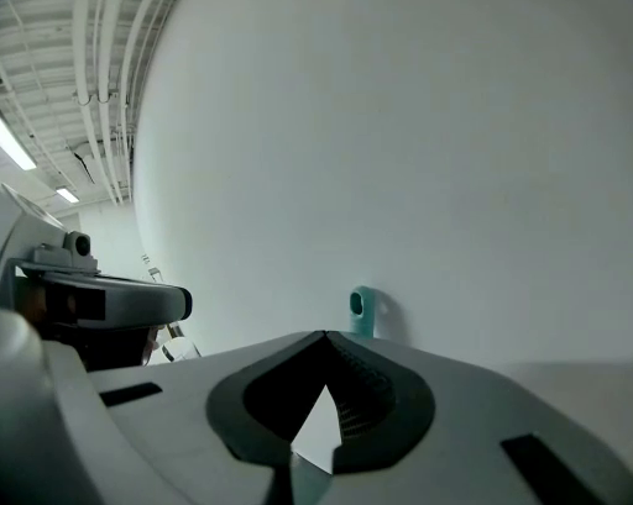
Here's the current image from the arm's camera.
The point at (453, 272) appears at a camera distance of 12.0 centimetres.
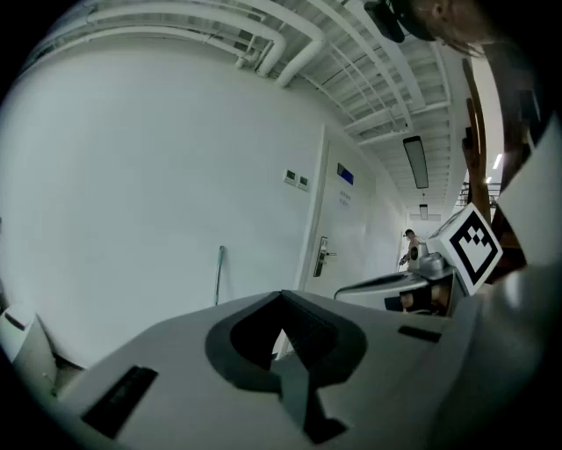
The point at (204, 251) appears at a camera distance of 61.5 centimetres.
